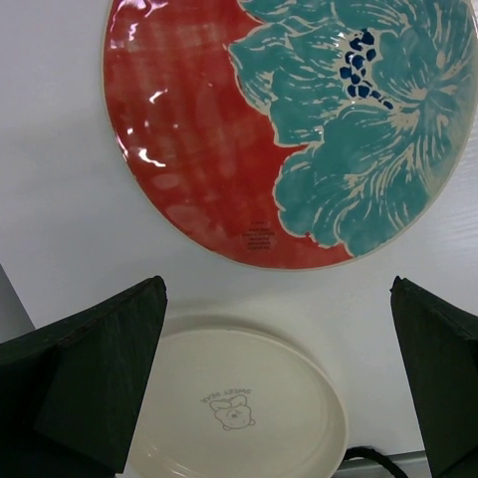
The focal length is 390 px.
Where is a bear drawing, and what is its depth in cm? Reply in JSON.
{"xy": [232, 412], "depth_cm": 33.7}
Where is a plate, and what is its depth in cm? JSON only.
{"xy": [292, 131], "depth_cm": 24.8}
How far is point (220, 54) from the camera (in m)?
0.23
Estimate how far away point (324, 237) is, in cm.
26.1
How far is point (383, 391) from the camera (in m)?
0.33
